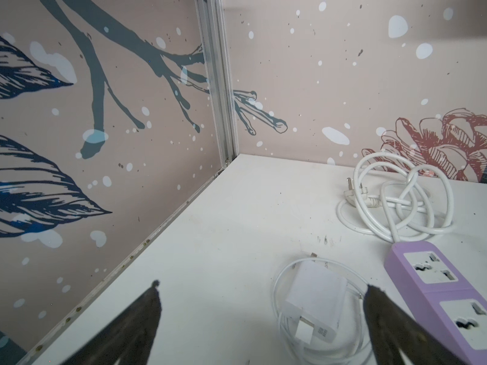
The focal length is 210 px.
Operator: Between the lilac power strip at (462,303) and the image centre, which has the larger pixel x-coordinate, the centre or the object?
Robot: the object
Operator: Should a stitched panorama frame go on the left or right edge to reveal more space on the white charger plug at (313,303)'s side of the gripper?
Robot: right
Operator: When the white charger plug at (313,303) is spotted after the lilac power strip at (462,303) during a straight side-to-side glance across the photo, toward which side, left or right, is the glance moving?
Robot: left
